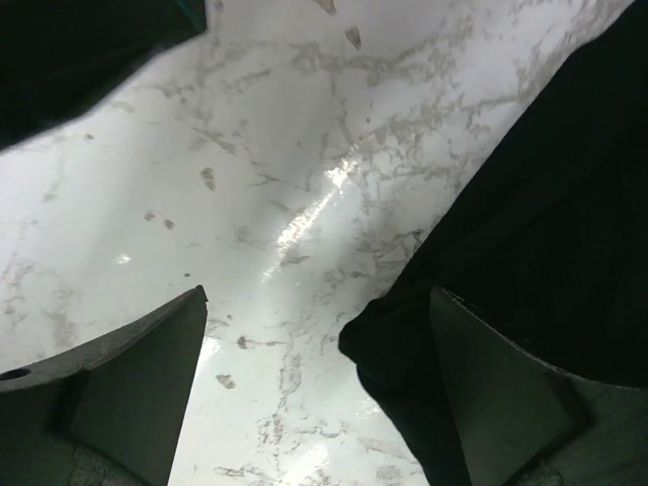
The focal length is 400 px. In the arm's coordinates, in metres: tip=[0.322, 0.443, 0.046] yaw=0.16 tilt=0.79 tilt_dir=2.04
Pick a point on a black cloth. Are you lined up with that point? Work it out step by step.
Black cloth: at (541, 243)
Spot straight below the gripper: (338, 282)
Gap right in the image ≈ 0.079 m
Gap up in the image ≈ 0.020 m
Image right, in the arm's axes = (cos(yaw), sin(yaw)) = (cos(0.16), sin(0.16)) = (0.987, 0.159)
Image up, in the arm's axes = (-sin(yaw), cos(yaw)) = (-0.159, 0.987)
Move = gap right · image right + gap up · image up = 0.079 · (0.987, 0.159) + 0.020 · (-0.159, 0.987) = (0.075, 0.032) m
Target = tip + move = (0.322, 0.443) + (0.075, 0.032) = (0.397, 0.475) m
Distance to move = √(0.075² + 0.032²) = 0.082 m
Lined up (within 0.02 m)? 0.082 ≥ 0.02, so no
